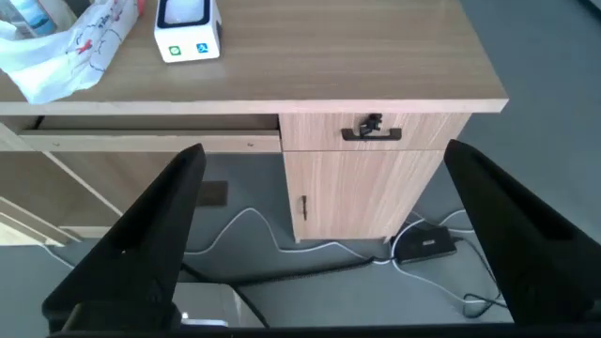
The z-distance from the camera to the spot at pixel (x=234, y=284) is 90.8 cm.
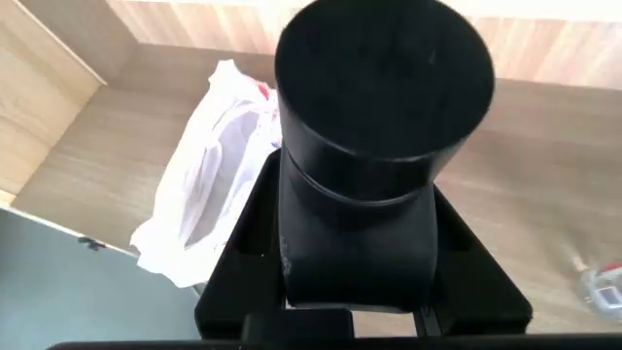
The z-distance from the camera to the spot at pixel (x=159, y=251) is 41.4 cm.
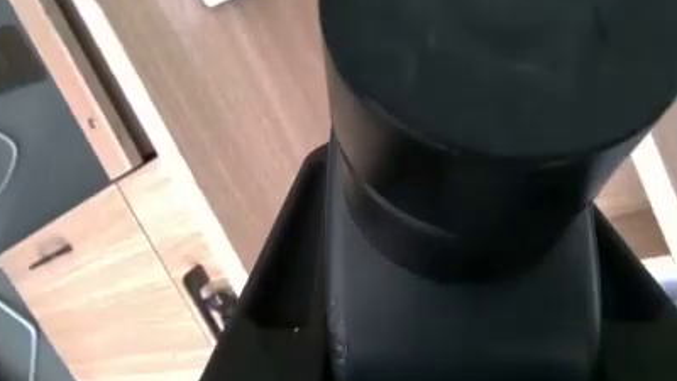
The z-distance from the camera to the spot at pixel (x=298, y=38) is 56.3 cm.
